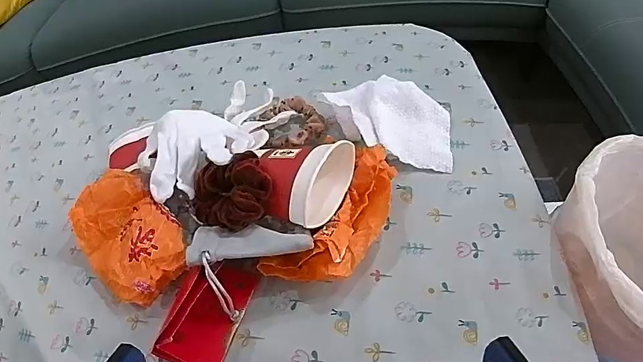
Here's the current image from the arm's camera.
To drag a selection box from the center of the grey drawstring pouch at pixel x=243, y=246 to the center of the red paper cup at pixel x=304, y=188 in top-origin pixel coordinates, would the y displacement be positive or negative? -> Negative
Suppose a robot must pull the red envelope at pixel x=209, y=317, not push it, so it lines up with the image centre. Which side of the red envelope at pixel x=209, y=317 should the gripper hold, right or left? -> Right
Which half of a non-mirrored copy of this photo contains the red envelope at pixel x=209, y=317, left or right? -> Left
